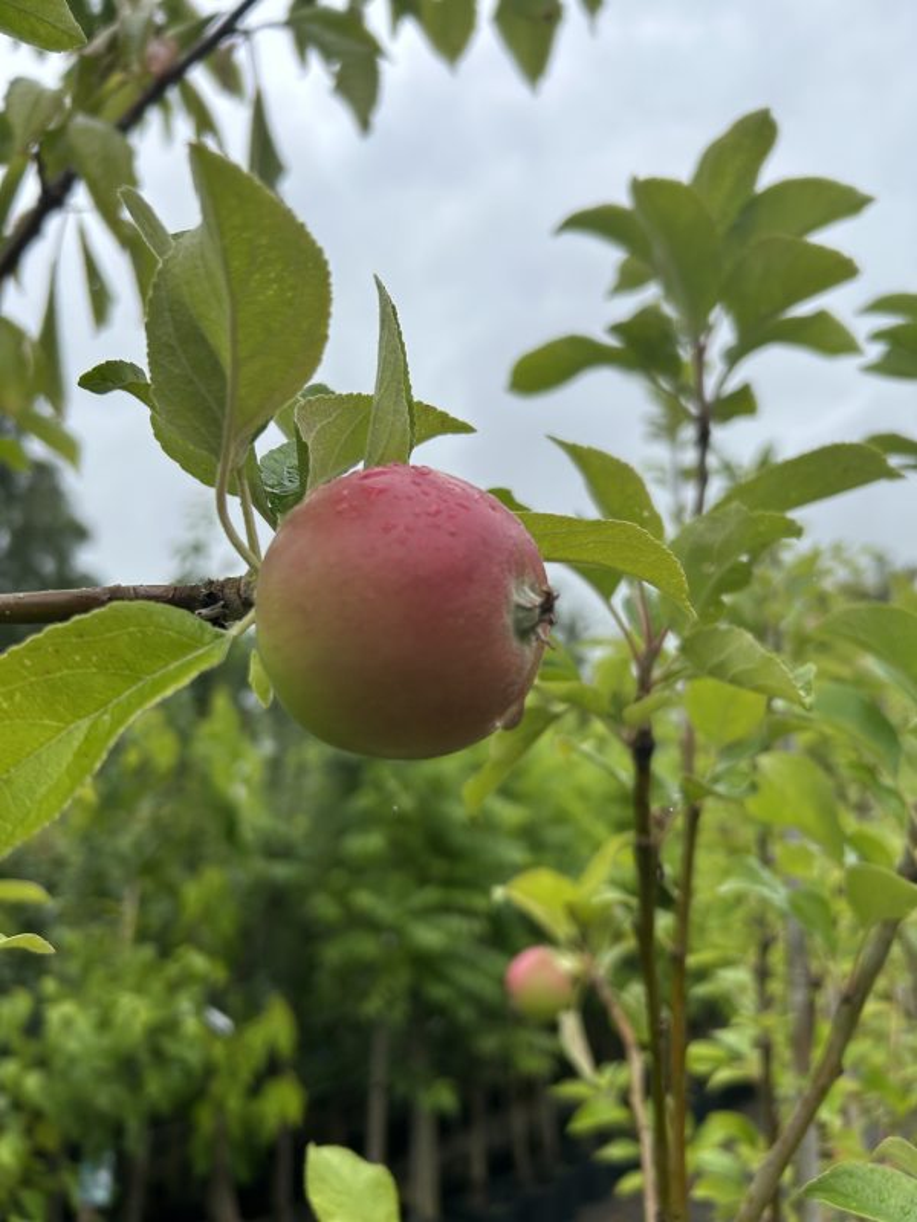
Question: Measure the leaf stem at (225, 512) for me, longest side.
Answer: Tip to tip, the leaf stem at (225, 512) measures about 0.029 m.

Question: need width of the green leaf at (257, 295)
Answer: The real width of the green leaf at (257, 295) is roughly 0.038 m.

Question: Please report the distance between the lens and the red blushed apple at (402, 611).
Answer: The red blushed apple at (402, 611) is at a depth of 0.316 m.

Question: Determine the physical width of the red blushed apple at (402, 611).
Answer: The physical width of the red blushed apple at (402, 611) comes out to 0.058 m.

